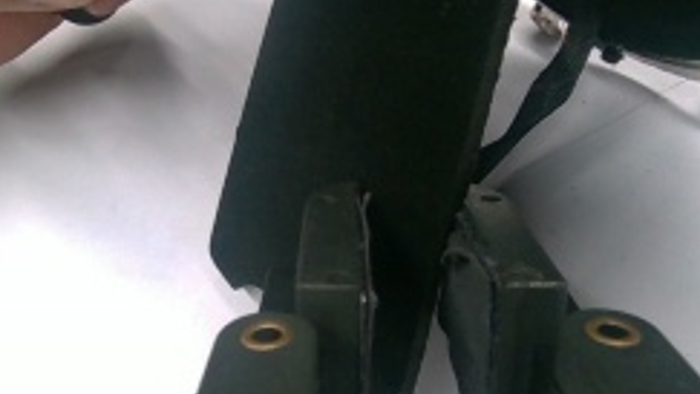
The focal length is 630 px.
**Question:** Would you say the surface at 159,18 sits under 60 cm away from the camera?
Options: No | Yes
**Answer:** Yes

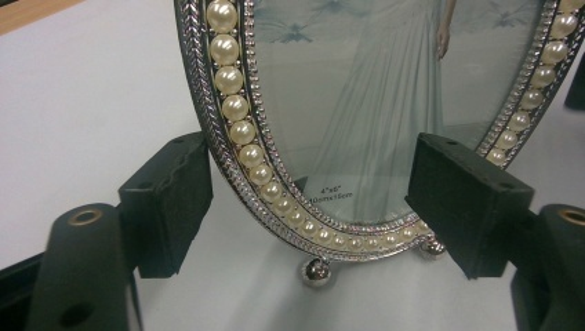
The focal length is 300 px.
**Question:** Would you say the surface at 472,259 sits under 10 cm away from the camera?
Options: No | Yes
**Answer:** Yes

